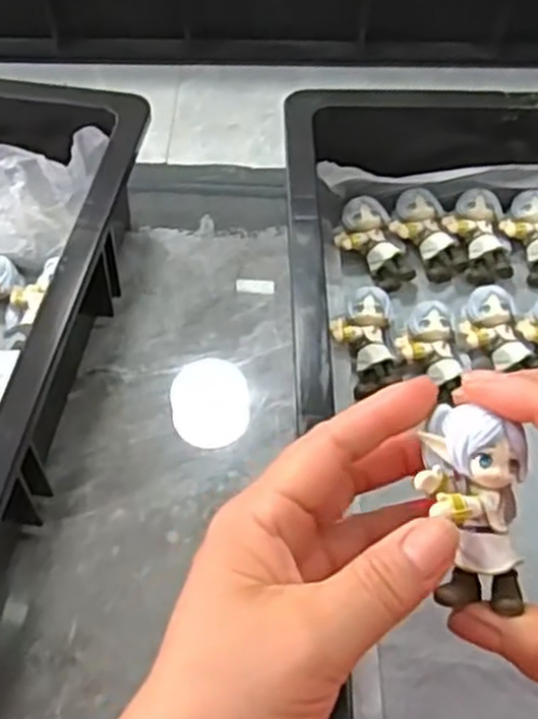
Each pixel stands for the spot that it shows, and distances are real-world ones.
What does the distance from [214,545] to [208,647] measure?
0.093 feet

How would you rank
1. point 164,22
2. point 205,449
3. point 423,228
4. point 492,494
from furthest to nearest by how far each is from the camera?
point 164,22 → point 423,228 → point 205,449 → point 492,494

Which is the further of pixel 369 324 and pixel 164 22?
pixel 164 22

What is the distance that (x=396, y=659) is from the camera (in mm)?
373

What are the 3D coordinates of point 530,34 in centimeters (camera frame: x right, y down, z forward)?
(19.7, -24.3, 57.3)

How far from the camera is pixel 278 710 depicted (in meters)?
0.215

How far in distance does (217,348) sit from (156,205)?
11.8 cm

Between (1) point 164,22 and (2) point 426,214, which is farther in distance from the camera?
(1) point 164,22

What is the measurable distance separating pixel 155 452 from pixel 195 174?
0.680 feet

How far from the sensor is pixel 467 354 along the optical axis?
0.456 m

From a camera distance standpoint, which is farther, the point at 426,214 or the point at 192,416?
the point at 426,214

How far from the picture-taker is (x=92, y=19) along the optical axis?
1.810ft

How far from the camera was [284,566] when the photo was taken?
0.237 m

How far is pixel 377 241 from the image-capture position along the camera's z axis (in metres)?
0.473

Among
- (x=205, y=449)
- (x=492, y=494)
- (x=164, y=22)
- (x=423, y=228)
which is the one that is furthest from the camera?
(x=164, y=22)

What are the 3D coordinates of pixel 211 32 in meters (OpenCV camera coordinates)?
(-0.043, -0.245, 0.564)

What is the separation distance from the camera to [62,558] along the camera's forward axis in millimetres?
398

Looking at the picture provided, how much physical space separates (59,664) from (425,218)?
316 millimetres

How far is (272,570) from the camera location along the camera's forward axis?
233 mm

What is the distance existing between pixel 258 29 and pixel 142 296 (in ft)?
0.773

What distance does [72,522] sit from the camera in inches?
16.03

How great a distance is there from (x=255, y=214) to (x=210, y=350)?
0.110m

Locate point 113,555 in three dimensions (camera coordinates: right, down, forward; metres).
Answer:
(-0.077, 0.095, 0.403)
